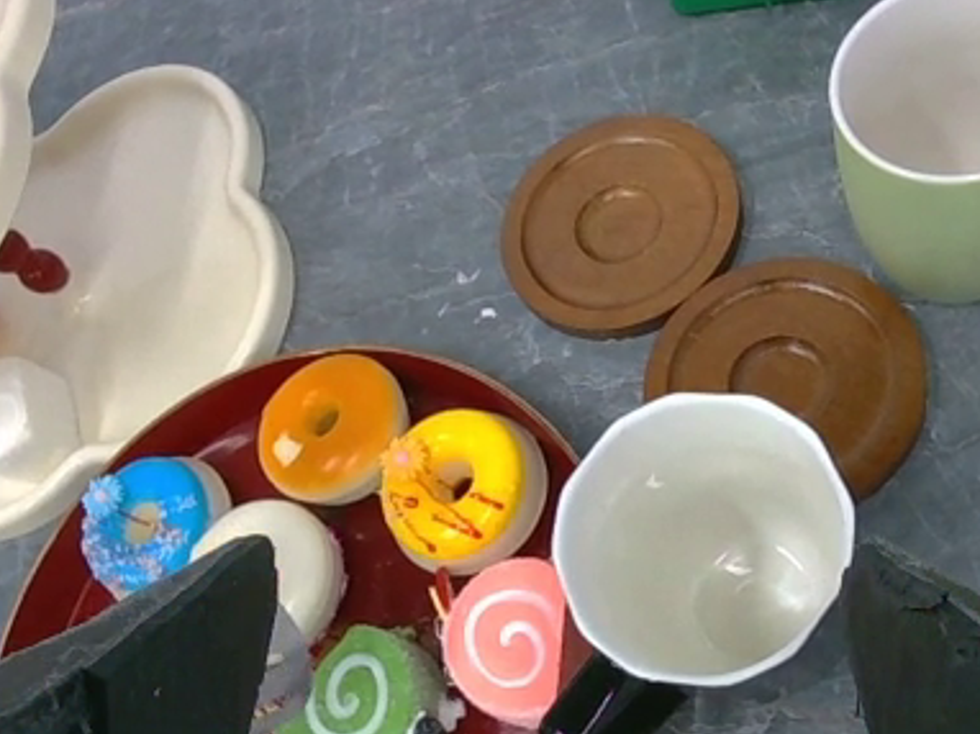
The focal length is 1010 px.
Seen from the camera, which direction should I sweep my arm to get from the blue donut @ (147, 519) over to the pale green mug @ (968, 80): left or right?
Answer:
right
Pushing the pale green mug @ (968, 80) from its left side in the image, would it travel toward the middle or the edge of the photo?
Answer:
the edge
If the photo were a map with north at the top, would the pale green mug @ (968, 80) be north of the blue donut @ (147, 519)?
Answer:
yes
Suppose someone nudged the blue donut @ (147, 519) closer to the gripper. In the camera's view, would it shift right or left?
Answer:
right
